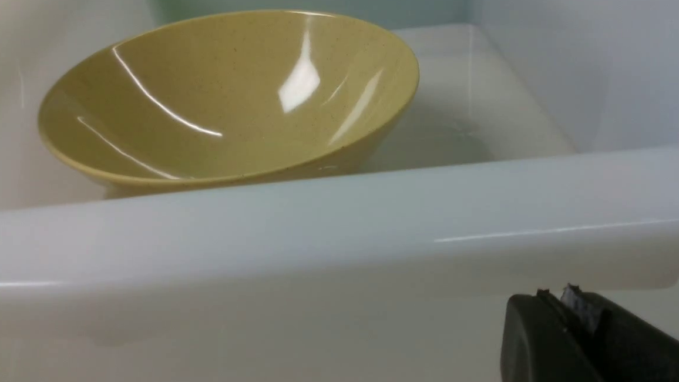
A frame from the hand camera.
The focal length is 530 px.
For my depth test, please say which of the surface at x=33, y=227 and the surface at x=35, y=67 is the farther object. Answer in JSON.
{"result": "surface at x=35, y=67"}

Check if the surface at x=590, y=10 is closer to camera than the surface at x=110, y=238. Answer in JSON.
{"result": false}

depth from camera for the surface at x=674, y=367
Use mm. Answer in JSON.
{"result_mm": 84}

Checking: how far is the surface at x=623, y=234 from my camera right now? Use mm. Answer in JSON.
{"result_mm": 122}

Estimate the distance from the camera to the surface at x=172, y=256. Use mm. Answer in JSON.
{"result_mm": 124}

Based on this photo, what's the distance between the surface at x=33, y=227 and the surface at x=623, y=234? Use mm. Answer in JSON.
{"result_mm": 142}

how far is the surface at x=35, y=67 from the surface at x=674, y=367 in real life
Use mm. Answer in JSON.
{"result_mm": 351}

